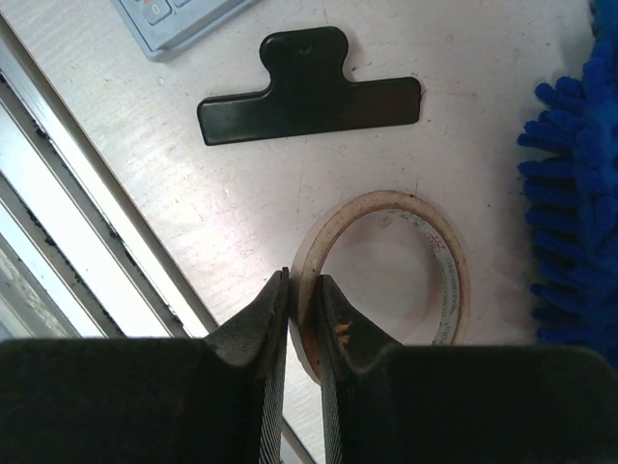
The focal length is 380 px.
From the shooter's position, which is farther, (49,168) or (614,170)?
(49,168)

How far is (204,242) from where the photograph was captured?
0.191m

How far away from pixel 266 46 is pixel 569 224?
0.153 metres

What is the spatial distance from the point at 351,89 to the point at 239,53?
0.053 metres

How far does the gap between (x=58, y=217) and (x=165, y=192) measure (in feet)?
0.179

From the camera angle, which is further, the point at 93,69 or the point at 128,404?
the point at 93,69

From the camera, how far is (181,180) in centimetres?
18.4

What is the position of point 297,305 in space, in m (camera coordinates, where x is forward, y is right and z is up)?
(0.135, -0.004, -0.025)

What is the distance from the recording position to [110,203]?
0.611 ft

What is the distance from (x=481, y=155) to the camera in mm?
185

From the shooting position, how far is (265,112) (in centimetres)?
17.1

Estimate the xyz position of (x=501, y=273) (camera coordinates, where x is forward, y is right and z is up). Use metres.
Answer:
(0.198, 0.101, -0.019)

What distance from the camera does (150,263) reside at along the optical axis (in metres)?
0.193

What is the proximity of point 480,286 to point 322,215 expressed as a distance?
0.092 meters

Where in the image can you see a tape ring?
(448, 255)

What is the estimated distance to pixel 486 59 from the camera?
0.176 m

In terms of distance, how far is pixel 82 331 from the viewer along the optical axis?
198 millimetres
